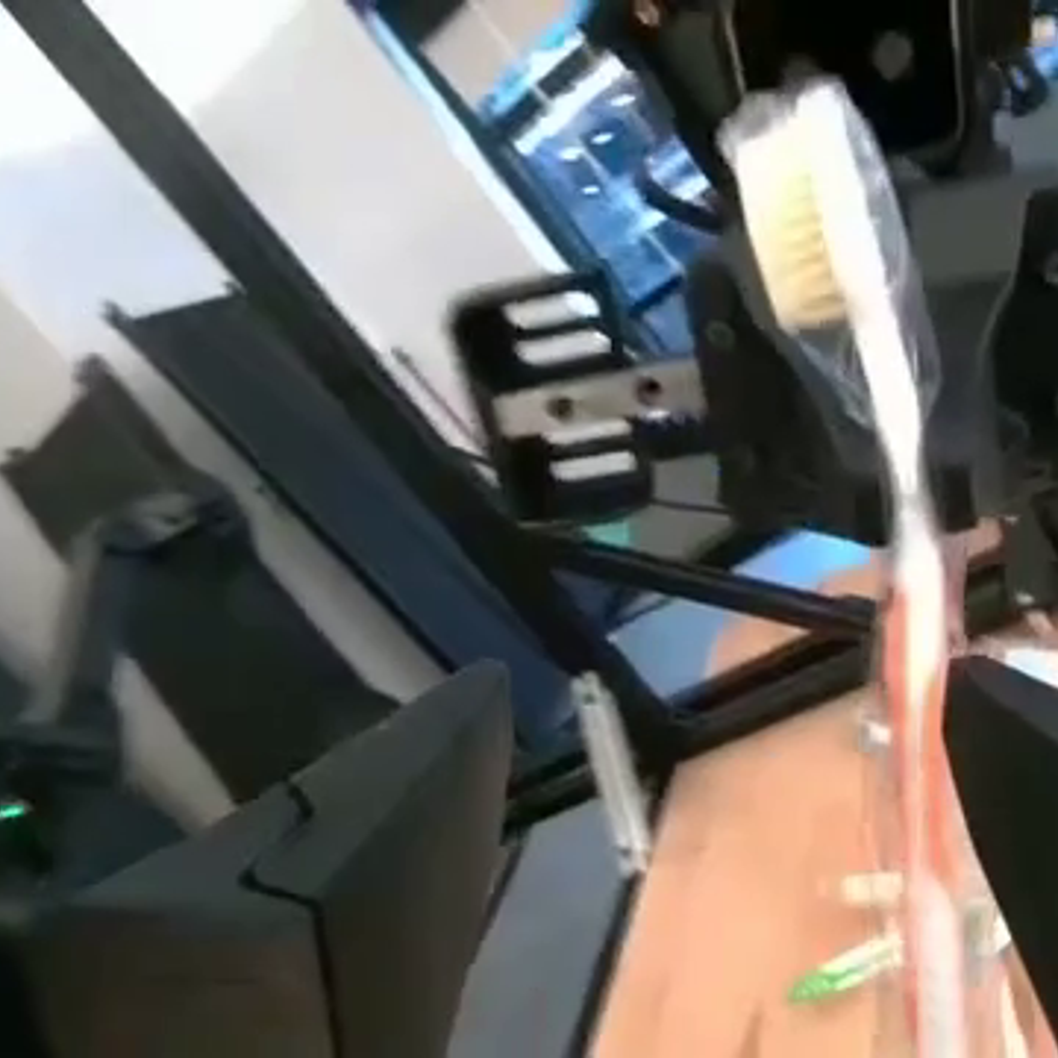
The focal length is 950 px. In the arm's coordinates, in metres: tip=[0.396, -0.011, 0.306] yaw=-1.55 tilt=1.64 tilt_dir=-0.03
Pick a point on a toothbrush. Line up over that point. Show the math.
Toothbrush: pixel (806, 160)
Spot straight below the gripper: below the image
Offset right in the image: about 0.043 m
Offset up in the image: about 0.032 m
Image right, in the arm's axes = (cos(yaw), sin(yaw)) = (cos(-1.55), sin(-1.55)) = (0.021, -1.000)
Image up, in the arm's axes = (-sin(yaw), cos(yaw)) = (1.000, 0.021)
Move = offset right * image right + offset up * image up = 0.043 * (0.021, -1.000) + 0.032 * (1.000, 0.021) = (0.033, -0.042) m
Goal = tip + move = (0.396, -0.011) + (0.033, -0.042) = (0.429, -0.053) m
Length of the move = sqrt(0.033^2 + (-0.042)^2) = 0.053 m
Already lined up (within 0.02 m)? 0.053 >= 0.02, so no
